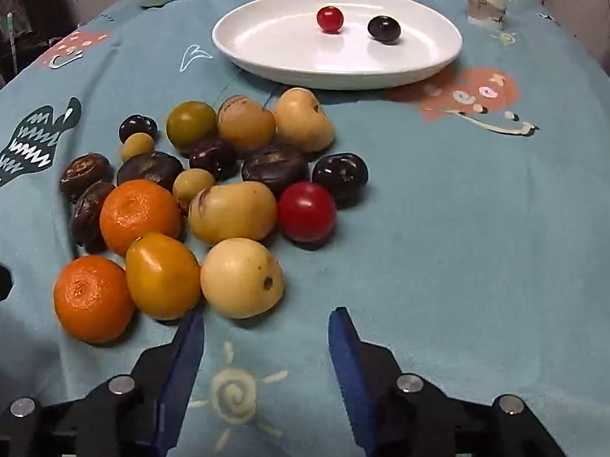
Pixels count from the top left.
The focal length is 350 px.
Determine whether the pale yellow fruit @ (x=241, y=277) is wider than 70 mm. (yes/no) No.
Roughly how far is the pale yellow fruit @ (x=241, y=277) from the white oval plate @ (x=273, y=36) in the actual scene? 314 mm.
